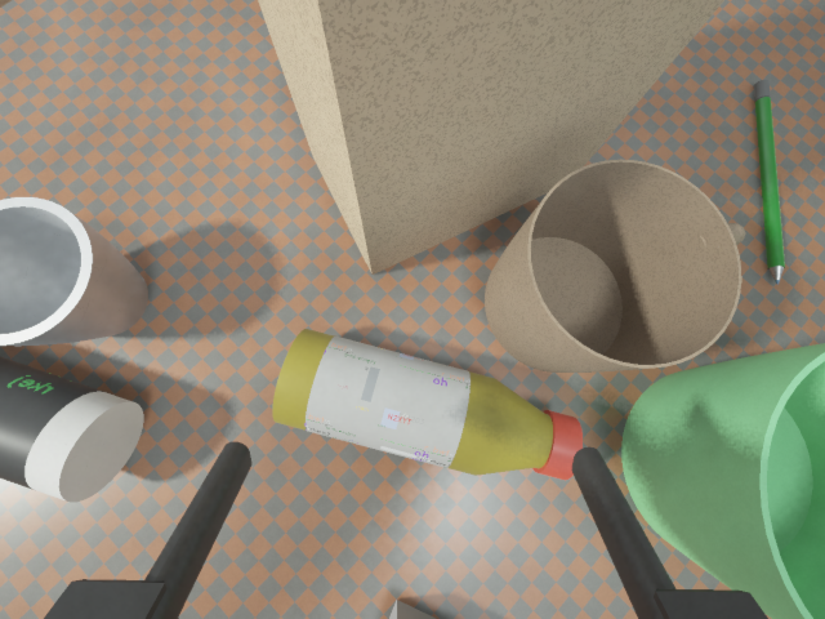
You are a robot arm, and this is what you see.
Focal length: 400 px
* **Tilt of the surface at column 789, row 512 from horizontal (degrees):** 0
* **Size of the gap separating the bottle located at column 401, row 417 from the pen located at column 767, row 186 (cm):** 15.7
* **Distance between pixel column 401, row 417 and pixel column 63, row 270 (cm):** 19.4
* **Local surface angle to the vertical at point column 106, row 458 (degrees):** 0
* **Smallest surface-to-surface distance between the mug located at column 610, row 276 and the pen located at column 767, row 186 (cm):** 7.3
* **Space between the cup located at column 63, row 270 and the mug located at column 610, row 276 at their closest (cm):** 17.6
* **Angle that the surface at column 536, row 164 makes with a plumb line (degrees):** 0
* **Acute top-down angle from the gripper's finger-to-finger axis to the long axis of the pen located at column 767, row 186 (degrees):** 85
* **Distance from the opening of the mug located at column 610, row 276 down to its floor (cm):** 7.7
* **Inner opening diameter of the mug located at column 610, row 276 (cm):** 8.0
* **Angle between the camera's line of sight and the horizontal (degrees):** 79
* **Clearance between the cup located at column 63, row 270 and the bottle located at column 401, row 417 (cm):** 8.5
